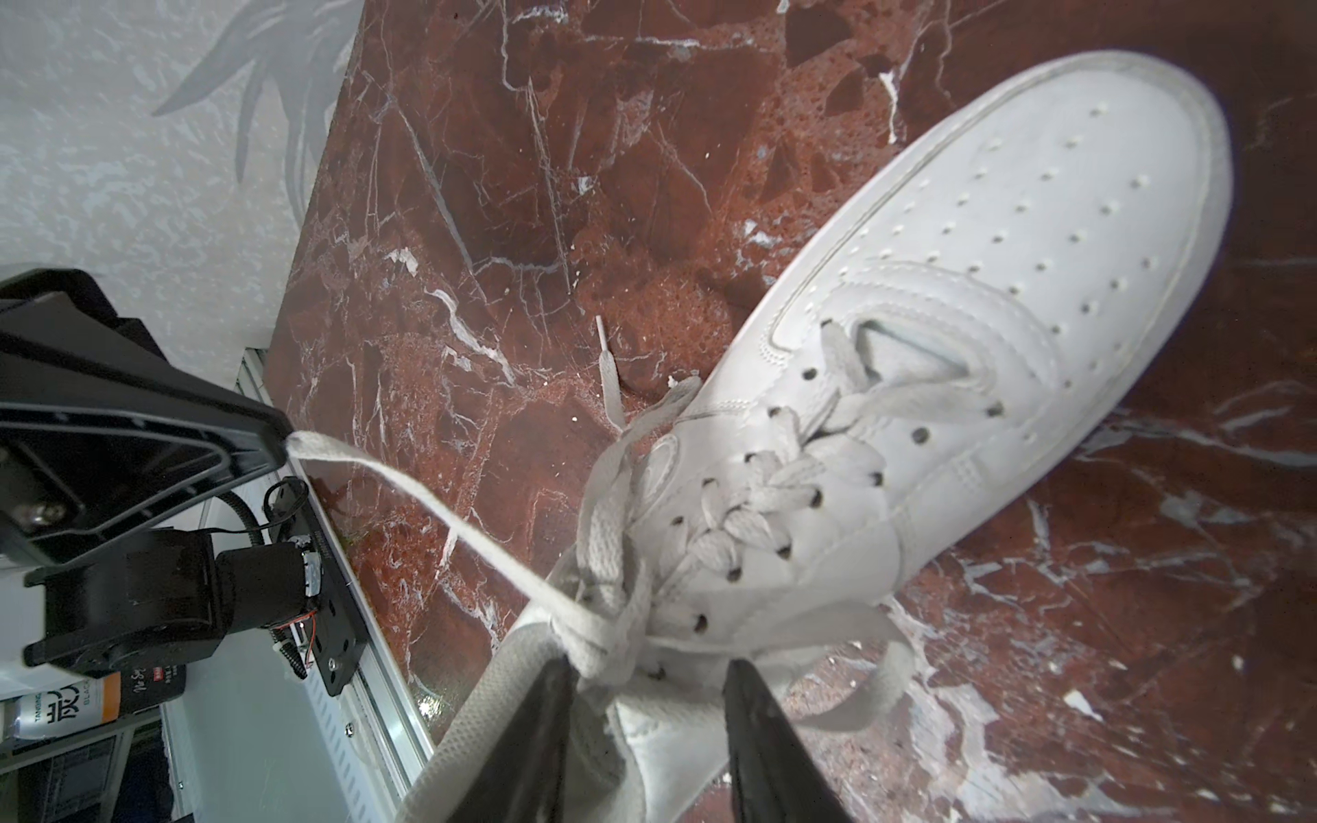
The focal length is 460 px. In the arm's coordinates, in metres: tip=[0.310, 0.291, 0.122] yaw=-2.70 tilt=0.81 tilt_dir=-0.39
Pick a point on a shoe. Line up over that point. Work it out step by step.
Shoe: pixel (976, 306)
Where the gripper would land: (659, 665)
Gap right in the picture ≈ 0.061 m
Gap up in the picture ≈ 0.073 m
Picture right, in the arm's axes = (cos(yaw), sin(yaw)) = (cos(-2.70), sin(-2.70)) = (-0.904, -0.427)
Picture up, in the arm's axes = (-sin(yaw), cos(yaw)) = (0.427, -0.904)
Move = gap right × picture right + gap up × picture up = 0.061 × (-0.904, -0.427) + 0.073 × (0.427, -0.904) = (-0.024, -0.092) m
Target = tip + move = (0.310, 0.291) + (-0.024, -0.092) = (0.286, 0.199) m
Distance to move = √((-0.024)² + (-0.092)²) = 0.095 m
Lined up already (within 0.02 m)? 0.095 ≥ 0.02, so no
